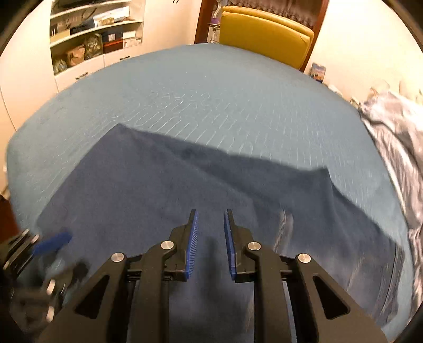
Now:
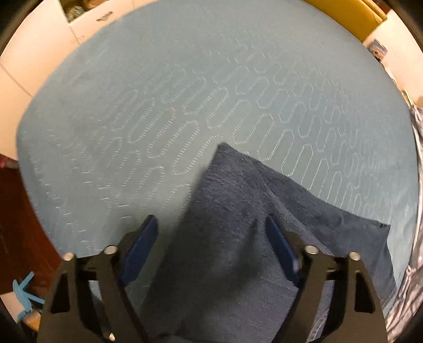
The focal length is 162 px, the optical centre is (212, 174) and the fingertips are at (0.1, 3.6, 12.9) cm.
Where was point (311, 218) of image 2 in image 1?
[181, 151]
